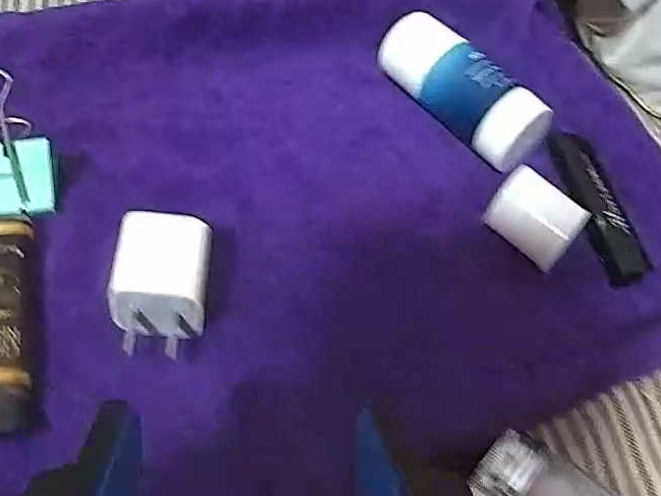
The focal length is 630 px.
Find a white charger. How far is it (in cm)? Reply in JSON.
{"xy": [159, 270], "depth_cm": 18.3}
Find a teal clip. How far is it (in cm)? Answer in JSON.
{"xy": [6, 178], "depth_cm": 21.5}
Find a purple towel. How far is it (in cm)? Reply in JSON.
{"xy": [244, 109], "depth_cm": 26.2}
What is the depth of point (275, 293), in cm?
21.1
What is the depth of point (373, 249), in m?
0.226
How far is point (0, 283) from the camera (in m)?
0.192
